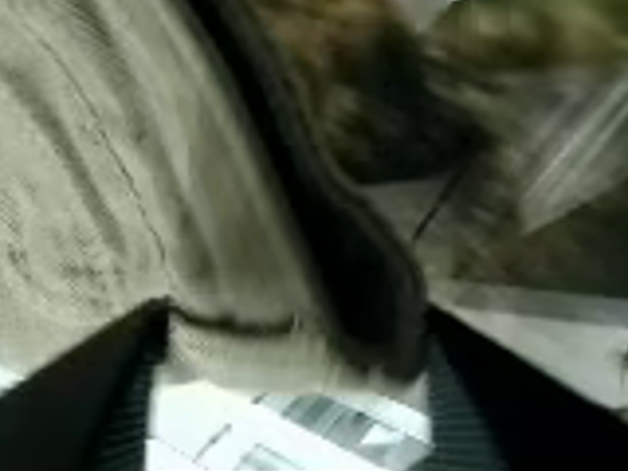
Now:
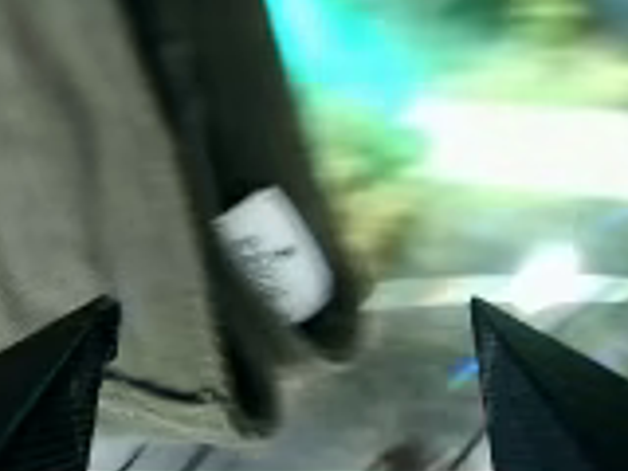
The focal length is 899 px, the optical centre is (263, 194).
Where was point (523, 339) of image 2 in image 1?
on the gripper
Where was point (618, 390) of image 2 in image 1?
on the gripper
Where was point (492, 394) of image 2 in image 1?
on the gripper
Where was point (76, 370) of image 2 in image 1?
on the gripper
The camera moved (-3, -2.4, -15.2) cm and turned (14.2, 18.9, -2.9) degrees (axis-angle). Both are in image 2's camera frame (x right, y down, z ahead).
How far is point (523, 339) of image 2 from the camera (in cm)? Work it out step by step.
In image 1: it moves with the camera, so can't triangulate
Depth by eye ≈ 17.6 cm
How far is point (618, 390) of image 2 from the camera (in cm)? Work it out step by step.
In image 1: it moves with the camera, so can't triangulate
Depth by eye ≈ 15.3 cm
